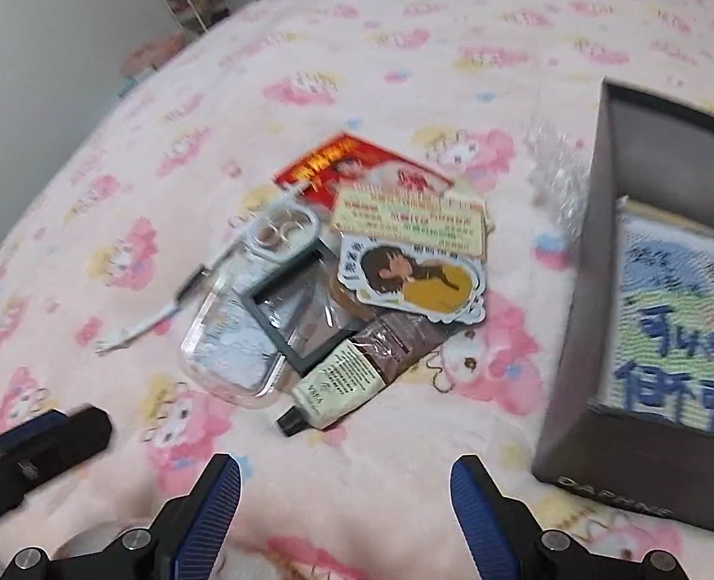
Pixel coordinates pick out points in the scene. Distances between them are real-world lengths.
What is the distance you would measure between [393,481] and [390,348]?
7.8 cm

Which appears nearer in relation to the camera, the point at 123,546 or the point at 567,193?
the point at 123,546

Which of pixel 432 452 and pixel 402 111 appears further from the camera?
pixel 402 111

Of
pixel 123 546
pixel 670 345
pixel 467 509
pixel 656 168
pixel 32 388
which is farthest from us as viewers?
pixel 32 388

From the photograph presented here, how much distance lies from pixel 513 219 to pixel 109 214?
1.471 feet

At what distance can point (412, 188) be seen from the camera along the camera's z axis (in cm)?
30.7

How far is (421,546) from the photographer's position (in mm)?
163

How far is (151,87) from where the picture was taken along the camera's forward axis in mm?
723

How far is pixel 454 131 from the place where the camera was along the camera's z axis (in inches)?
13.77

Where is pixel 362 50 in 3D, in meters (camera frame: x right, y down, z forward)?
(0.011, -0.341, 0.491)

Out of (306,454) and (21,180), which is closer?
(306,454)

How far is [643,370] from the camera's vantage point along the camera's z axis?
16.2cm

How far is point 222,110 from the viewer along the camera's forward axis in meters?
0.460

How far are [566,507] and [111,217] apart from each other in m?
0.522

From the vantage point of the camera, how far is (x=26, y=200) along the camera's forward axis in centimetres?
135.3

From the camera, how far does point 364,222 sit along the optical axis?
259 mm

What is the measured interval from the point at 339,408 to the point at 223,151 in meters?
0.323

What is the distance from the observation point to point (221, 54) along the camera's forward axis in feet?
2.203

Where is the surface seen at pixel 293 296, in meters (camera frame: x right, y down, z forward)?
(-0.042, 0.004, 0.264)

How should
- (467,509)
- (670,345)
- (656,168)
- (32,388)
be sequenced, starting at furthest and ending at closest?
1. (32,388)
2. (656,168)
3. (670,345)
4. (467,509)

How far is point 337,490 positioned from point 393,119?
1.113ft

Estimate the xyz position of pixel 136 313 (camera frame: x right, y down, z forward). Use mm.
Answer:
(-197, 15, 318)

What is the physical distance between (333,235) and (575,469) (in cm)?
20.6
